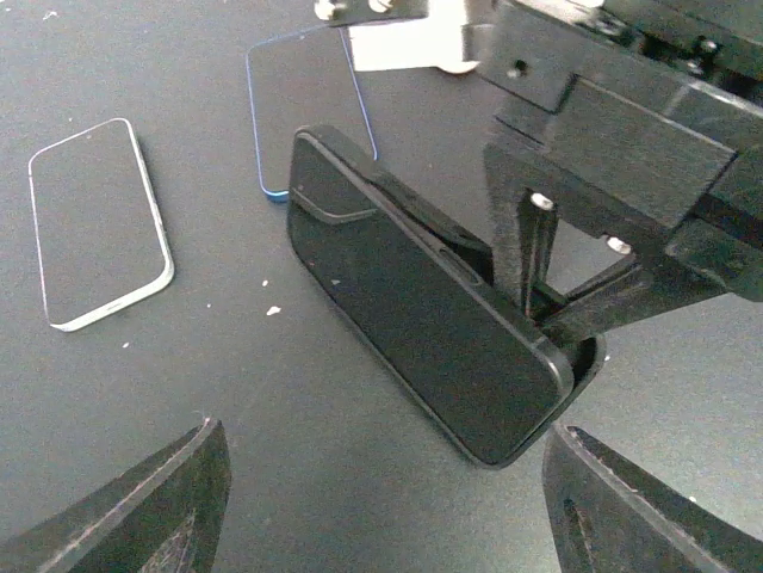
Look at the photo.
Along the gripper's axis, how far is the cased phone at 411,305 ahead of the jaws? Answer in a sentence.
Along the gripper's pointing direction, the cased phone at 411,305 lies ahead of the fingertips by 87 millimetres.

